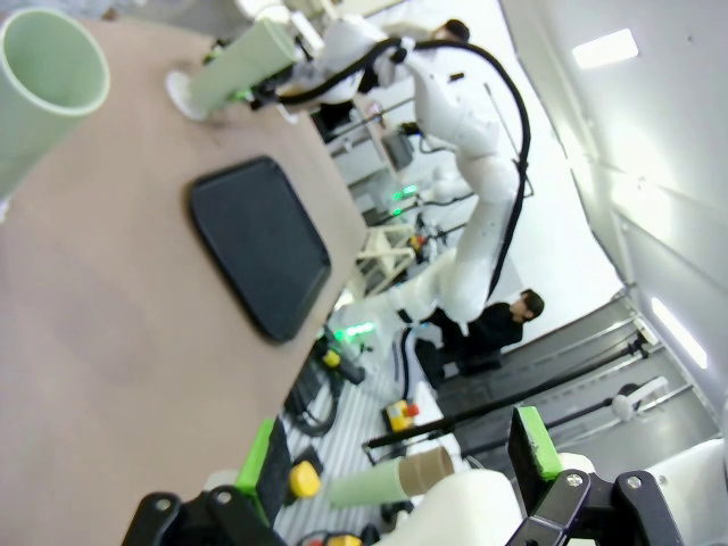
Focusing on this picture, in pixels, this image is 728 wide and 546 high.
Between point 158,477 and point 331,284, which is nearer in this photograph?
point 158,477

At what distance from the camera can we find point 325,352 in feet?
3.12

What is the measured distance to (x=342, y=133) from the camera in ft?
7.38

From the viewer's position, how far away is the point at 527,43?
3474mm

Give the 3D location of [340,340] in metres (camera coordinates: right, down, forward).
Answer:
(-0.066, 0.160, 1.073)

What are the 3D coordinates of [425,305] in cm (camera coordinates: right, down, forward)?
(15.4, 6.6, 105.1)

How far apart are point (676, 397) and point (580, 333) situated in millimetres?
1310

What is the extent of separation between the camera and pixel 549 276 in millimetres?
4033

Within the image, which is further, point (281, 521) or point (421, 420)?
point (421, 420)

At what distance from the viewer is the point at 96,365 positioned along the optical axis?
0.29 meters

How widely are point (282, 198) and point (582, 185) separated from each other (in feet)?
14.34

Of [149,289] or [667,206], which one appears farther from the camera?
[667,206]

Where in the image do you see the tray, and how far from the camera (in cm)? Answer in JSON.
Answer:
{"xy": [259, 245], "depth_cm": 63.0}

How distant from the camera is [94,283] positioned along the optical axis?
32.3 centimetres

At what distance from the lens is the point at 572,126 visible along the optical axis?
12.989ft

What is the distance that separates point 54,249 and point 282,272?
40.4cm

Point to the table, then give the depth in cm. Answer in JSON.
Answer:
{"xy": [101, 341], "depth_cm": 30.9}

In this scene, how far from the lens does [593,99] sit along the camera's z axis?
3.06m

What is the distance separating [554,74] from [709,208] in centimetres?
243.2
